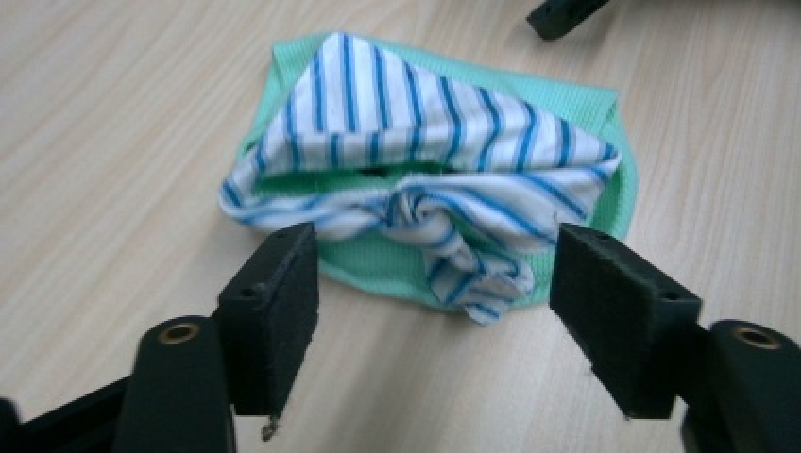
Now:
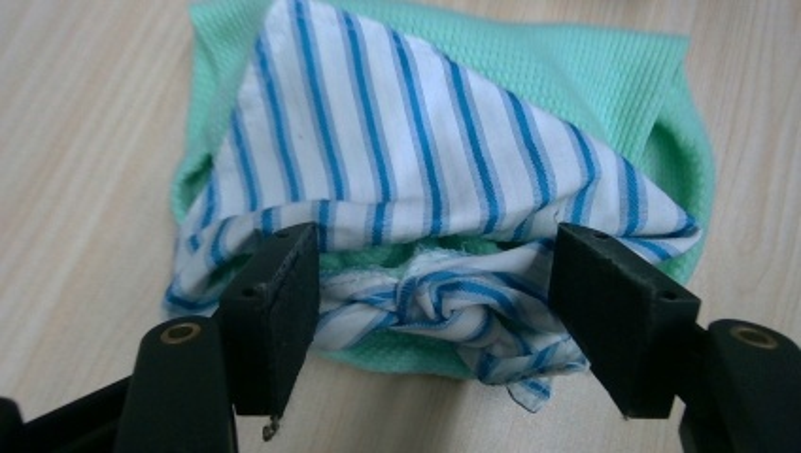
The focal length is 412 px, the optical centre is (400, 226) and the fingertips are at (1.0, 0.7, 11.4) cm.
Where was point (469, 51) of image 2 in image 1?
[456, 78]
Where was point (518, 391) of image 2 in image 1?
[473, 312]
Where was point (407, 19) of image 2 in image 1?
[416, 57]
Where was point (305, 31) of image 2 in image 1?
[347, 52]
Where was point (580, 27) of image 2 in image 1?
[541, 76]
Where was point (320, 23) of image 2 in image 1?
[358, 49]
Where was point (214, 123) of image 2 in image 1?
[275, 114]
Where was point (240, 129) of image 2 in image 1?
[291, 106]
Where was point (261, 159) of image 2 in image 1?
[302, 124]
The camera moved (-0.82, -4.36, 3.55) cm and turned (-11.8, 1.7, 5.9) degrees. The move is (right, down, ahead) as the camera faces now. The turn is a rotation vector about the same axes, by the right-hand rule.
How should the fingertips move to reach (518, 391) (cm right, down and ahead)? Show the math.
In image 1: (473, 312)
Lens distortion: small
Corrected for the turn = (473, 312) rotated by (11.8, -1.7, -5.9) degrees = (463, 219)
Parallax in y = 219 - 391 = -172 px
Pixels from centre = 219 - 226 = -7 px
Depth = (focal length * move down - pixels from centre * move ahead) / parallax = (412 * (-4.36) - (-7) * 3.55) / (-172) = (-1796.32 - (-24.85)) / (-172) = -1771.47 / (-172) = 10.3 cm
Right of the camera = (x - centre x) * depth / focal length = (518 - 400) * 10.3 / 412 = 3.0 cm
Down from the camera = (y - centre y) * depth / focal length = (391 - 226) * 10.3 / 412 = 4.1 cm
Offset = (right, down, depth) - fingertips = (3.0, 4.1, 10.3) - (1.0, 0.7, 11.4) = (2.0, 3.4, -1.1) cm
Would closing now pinch that exact spot? no
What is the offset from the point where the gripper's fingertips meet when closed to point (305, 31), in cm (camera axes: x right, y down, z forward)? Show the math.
In image 1: (347, 52)
Lens distortion: small
Corrected for the turn = (347, 52) rotated by (11.8, -1.7, -5.9) degrees = (303, -52)
Parallax in y = -52 - 31 = -83 px
Pixels from centre = -52 - 226 = -278 px
Depth = (focal length * move down - pixels from centre * move ahead) / parallax = (412 * (-4.36) - (-278) * 3.55) / (-83) = (-1796.32 - (-986.9)) / (-83) = -809.42 / (-83) = 9.8 cm
Right of the camera = (x - centre x) * depth / focal length = (305 - 400) * 9.8 / 412 = -2.3 cm
Down from the camera = (y - centre y) * depth / focal length = (31 - 226) * 9.8 / 412 = -4.6 cm
Offset = (right, down, depth) - fingertips = (-2.3, -4.6, 9.8) - (1.0, 0.7, 11.4) = (-3.3, -5.3, -1.6) cm
Would closing now pinch that exact spot? no
